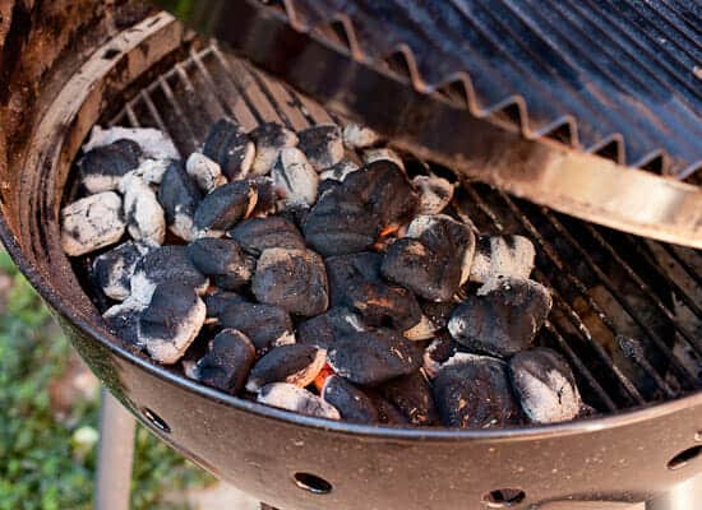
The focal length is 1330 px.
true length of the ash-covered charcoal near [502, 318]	5.8 cm.
